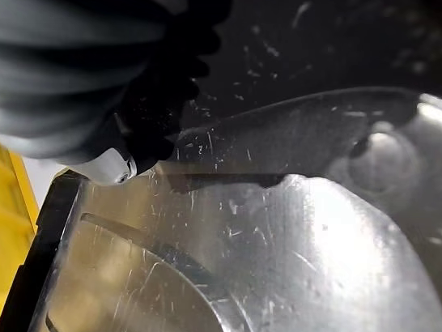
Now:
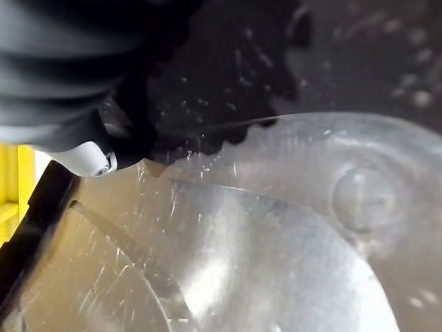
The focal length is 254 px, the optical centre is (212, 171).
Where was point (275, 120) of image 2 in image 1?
moved
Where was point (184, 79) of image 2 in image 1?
on the gripper
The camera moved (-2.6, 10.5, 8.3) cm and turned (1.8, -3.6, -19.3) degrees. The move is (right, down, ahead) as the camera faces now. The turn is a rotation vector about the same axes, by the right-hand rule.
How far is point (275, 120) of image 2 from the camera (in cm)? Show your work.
In image 1: it moved, so can't triangulate
Depth ≈ 7.1 cm
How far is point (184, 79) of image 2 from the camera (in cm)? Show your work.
In image 1: it moves with the camera, so can't triangulate
Depth ≈ 7.0 cm
